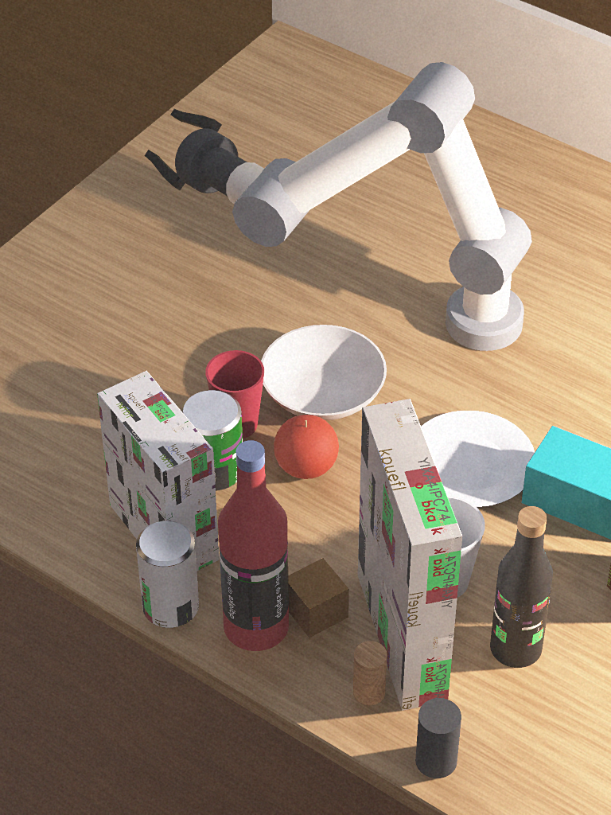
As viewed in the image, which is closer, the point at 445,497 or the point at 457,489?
the point at 445,497

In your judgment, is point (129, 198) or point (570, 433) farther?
point (129, 198)

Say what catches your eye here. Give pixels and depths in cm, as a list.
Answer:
- bottle [254,557]: 213.0 cm
- box [157,463]: 218.4 cm

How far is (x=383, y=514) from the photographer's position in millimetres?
2101

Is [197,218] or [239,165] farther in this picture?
[197,218]

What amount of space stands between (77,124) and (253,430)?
6.400ft

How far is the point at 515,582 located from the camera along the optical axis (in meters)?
2.134

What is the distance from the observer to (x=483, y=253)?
2469 millimetres

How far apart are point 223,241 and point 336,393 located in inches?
13.15

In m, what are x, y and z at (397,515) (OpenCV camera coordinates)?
(0.095, 0.111, 2.029)

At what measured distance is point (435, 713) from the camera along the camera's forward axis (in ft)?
6.864

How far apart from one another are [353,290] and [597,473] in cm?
48.8

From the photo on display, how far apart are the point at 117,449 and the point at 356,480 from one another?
0.321m

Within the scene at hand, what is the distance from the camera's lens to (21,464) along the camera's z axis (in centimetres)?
245.1

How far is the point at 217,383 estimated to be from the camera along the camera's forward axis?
246.5 centimetres

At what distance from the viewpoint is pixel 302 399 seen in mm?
2521

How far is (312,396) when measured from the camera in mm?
2524

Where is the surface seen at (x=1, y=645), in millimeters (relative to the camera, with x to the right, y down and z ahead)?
(-512, 401, 3318)
